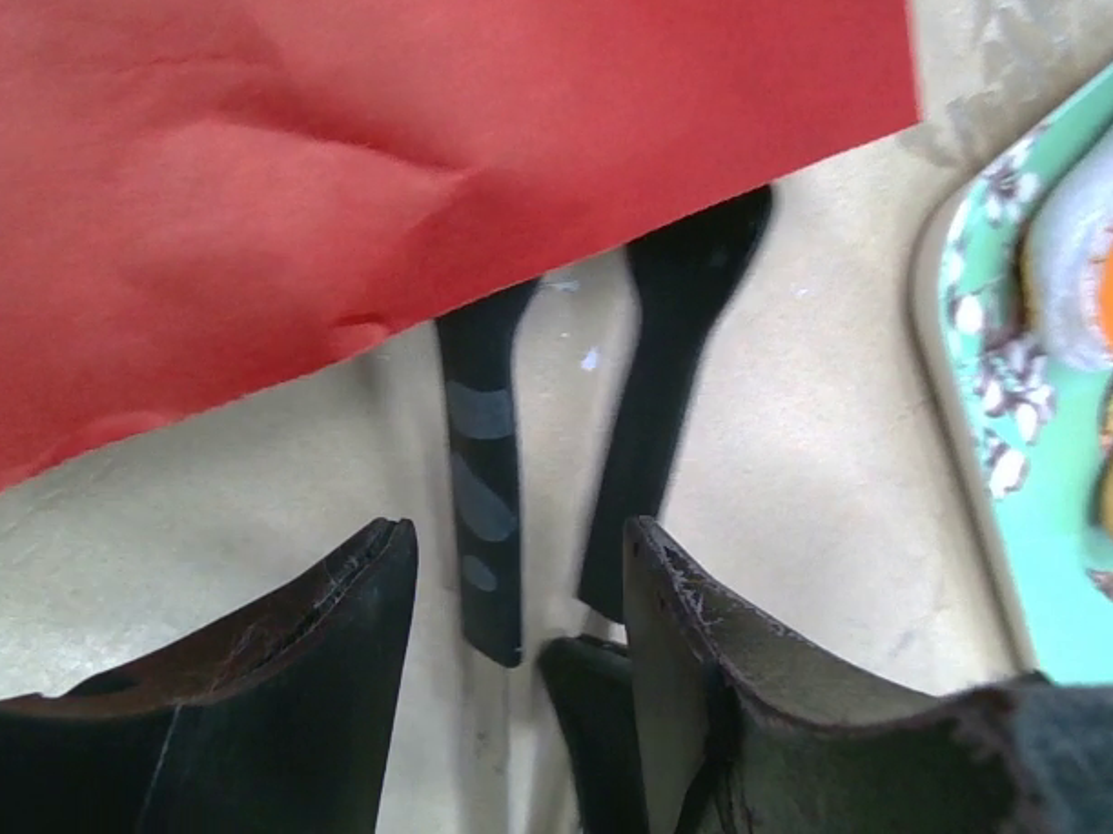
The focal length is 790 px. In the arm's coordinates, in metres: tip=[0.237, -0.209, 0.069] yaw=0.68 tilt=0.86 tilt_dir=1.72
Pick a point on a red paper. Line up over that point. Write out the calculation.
Red paper: pixel (150, 173)
Where the gripper would land: (410, 474)
Gap right in the picture ≈ -0.059 m
Gap up in the picture ≈ 0.061 m
Picture right, in the arm's axes = (cos(yaw), sin(yaw)) = (cos(0.68), sin(0.68)) = (0.778, 0.629)
Picture up, in the arm's axes = (-sin(yaw), cos(yaw)) = (-0.629, 0.778)
Move = gap right * picture right + gap up * picture up = -0.059 * (0.778, 0.629) + 0.061 * (-0.629, 0.778) = (-0.084, 0.010) m
Target = tip + move = (0.237, -0.209) + (-0.084, 0.010) = (0.153, -0.199) m
Distance to move = sqrt((-0.084)^2 + 0.010^2) = 0.085 m
Lined up to begin with (within 0.02 m)? 0.085 >= 0.02, so no
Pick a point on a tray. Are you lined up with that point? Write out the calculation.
Tray: pixel (1035, 416)
Where the gripper would land: (410, 474)
Gap right in the picture ≈ 0.264 m
Gap up in the picture ≈ -0.001 m
Picture right, in the arm's axes = (cos(yaw), sin(yaw)) = (cos(0.68), sin(0.68)) = (0.778, 0.629)
Picture up, in the arm's axes = (-sin(yaw), cos(yaw)) = (-0.629, 0.778)
Move = gap right * picture right + gap up * picture up = 0.264 * (0.778, 0.629) + (-0.001) * (-0.629, 0.778) = (0.206, 0.165) m
Target = tip + move = (0.237, -0.209) + (0.206, 0.165) = (0.443, -0.044) m
Distance to move = sqrt(0.206^2 + 0.165^2) = 0.264 m
Lined up (within 0.02 m)? 0.264 >= 0.02, so no
